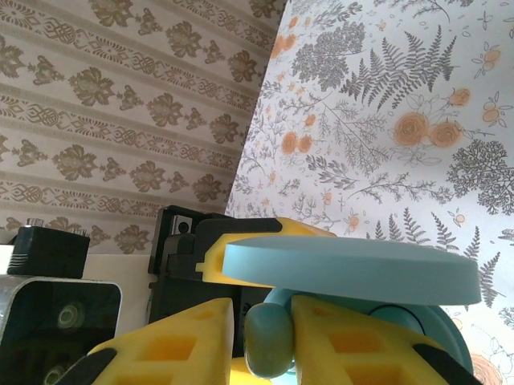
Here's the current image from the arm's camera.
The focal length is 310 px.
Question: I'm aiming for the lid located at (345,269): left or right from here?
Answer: right

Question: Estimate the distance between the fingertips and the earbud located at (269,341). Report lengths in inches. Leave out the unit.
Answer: 0.6

